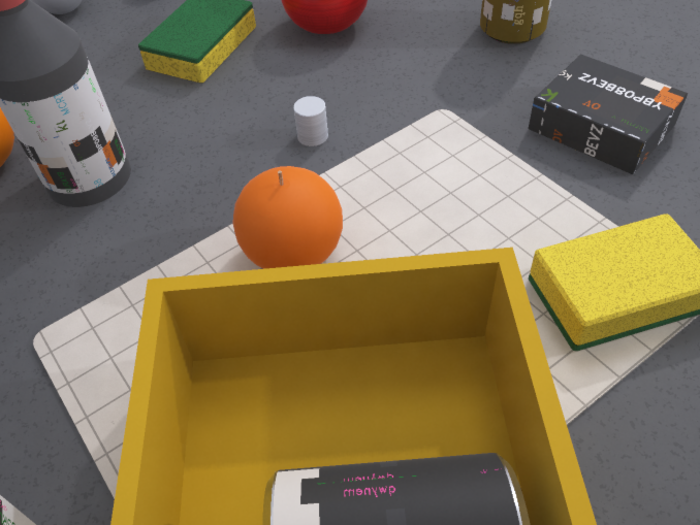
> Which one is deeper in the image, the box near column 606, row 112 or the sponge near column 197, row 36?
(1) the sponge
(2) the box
1
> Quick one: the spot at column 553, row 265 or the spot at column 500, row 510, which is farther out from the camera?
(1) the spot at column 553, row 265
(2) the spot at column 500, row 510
1
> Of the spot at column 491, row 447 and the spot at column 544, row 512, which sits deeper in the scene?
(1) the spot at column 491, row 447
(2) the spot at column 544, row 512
1
